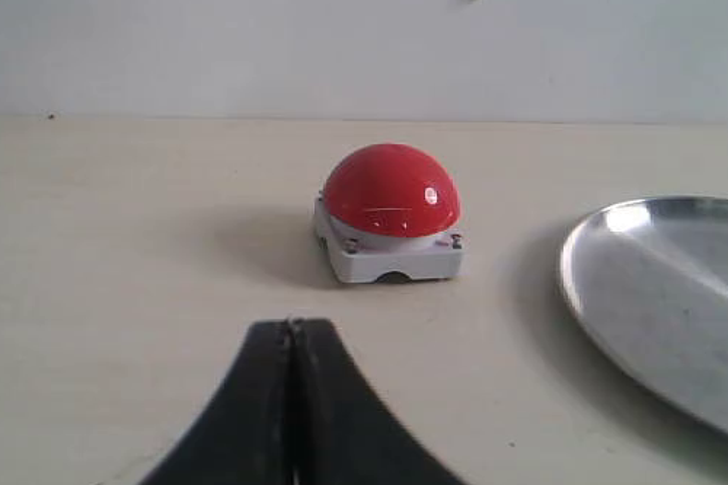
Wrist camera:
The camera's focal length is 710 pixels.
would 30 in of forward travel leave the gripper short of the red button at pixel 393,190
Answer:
no
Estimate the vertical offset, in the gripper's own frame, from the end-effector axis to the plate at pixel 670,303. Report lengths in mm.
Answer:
159 mm down
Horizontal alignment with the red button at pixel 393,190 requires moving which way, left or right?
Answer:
right
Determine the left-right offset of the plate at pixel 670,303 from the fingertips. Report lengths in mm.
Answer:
242 mm to the right
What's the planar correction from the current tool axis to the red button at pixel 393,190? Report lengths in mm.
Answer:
70 mm to the right; 93 mm down
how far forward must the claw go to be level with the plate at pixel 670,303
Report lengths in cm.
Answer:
29.7 cm
